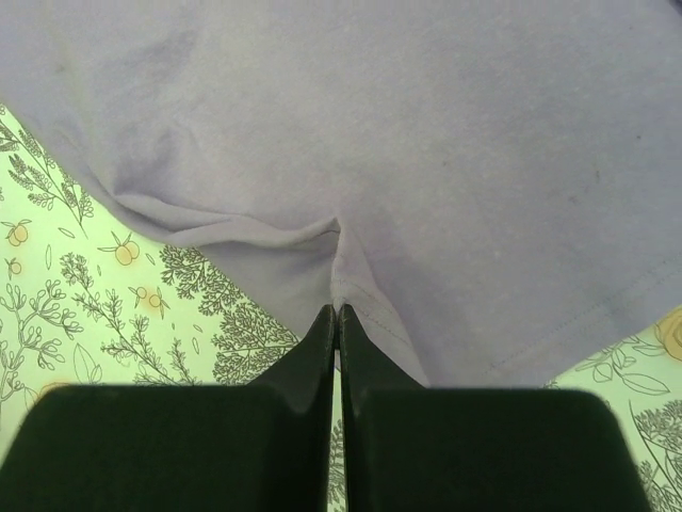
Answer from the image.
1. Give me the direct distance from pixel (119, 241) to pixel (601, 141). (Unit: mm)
~244 millimetres
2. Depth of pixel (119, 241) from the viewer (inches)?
~8.9 inches
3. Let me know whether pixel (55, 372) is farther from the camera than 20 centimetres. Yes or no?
yes
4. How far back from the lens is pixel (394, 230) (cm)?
~20.1 centimetres
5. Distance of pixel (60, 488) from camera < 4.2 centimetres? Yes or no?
yes
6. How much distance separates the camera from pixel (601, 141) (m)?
~0.184 metres
